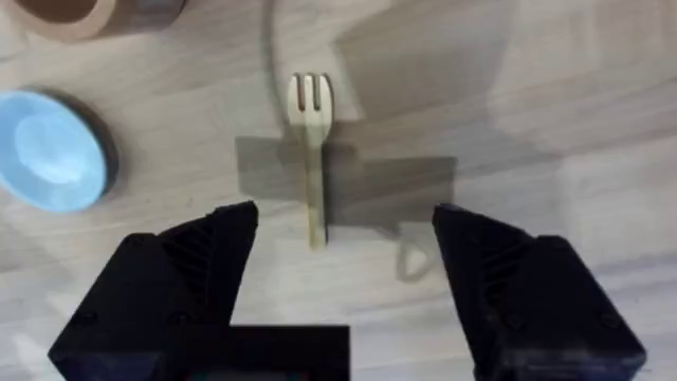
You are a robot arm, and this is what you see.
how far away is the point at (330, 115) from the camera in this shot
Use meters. 0.22 m
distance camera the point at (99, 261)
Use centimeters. 29 cm
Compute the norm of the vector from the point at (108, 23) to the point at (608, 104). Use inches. 10 in
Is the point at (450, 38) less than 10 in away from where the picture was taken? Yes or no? yes
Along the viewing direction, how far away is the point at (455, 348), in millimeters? 292 mm
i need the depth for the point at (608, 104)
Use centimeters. 21 cm
